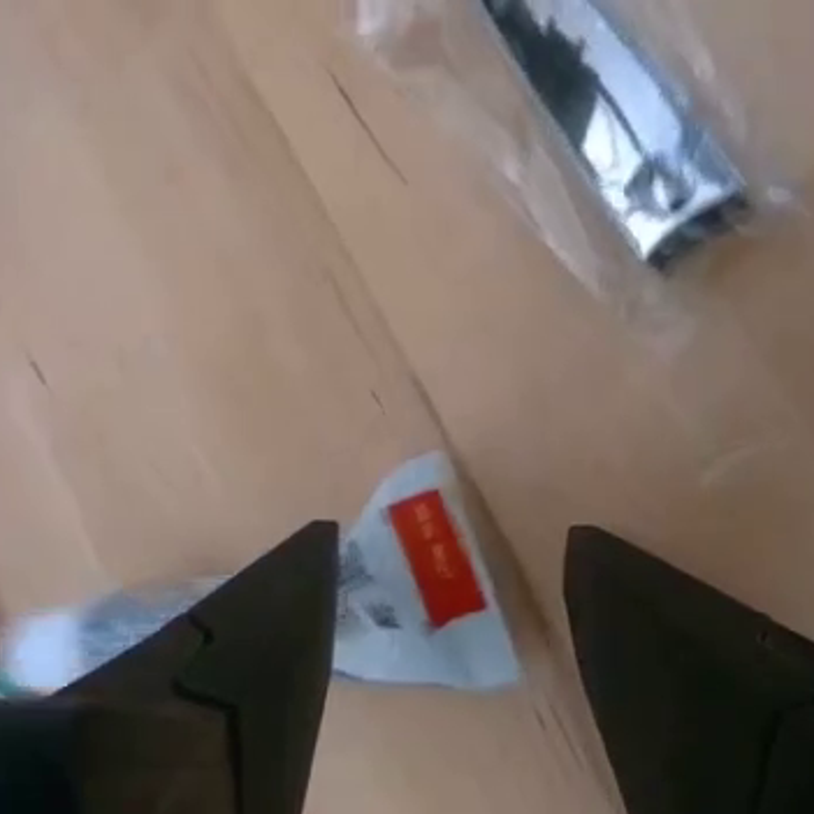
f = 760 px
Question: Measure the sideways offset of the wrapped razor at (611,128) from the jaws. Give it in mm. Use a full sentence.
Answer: Relative to the jaws, the side-to-side position of the wrapped razor at (611,128) is 17 millimetres to the right.

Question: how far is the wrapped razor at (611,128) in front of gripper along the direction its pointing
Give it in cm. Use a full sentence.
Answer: Along where the gripper points, the separation between its tips and the wrapped razor at (611,128) is 0.8 centimetres.

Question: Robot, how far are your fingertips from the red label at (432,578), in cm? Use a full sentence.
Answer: The Euclidean distance from the gripper fingertips to the red label at (432,578) is 1.6 centimetres.

